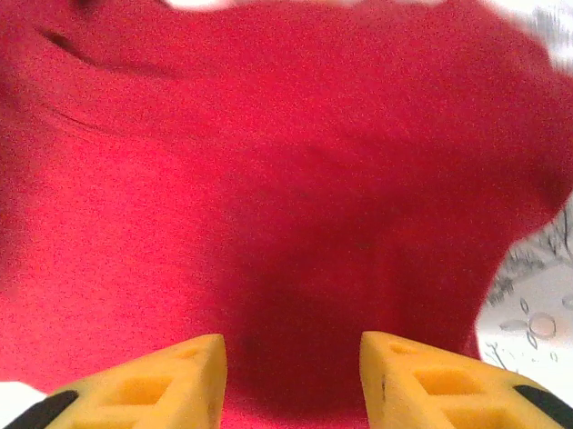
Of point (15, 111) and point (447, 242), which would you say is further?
point (15, 111)

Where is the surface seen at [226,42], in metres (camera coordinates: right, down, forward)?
(-0.026, -0.074, 0.152)

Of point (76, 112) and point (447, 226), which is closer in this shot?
point (447, 226)

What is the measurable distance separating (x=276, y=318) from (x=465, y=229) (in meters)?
0.078

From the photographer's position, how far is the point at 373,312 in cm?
13.1

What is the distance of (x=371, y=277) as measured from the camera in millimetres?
133

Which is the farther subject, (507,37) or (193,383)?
(507,37)

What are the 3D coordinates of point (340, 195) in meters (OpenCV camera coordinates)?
(0.021, -0.007, 0.138)

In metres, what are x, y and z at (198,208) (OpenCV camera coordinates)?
(-0.036, -0.002, 0.148)

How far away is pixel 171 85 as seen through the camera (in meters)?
0.154

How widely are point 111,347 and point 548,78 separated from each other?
0.668ft

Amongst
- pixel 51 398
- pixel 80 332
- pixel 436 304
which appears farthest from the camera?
pixel 80 332

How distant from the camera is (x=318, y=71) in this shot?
14.4 cm

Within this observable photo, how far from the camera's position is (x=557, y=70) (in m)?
0.135

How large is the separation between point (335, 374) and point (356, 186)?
2.78 inches

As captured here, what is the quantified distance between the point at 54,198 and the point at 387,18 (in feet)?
0.539

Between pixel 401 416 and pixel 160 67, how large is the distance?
0.156 metres

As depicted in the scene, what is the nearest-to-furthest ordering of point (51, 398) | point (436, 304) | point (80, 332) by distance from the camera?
point (51, 398), point (436, 304), point (80, 332)

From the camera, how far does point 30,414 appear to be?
0.191 feet

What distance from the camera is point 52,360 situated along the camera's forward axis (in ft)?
0.491

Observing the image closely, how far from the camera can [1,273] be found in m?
0.157

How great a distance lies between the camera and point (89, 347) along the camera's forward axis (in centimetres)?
14.8
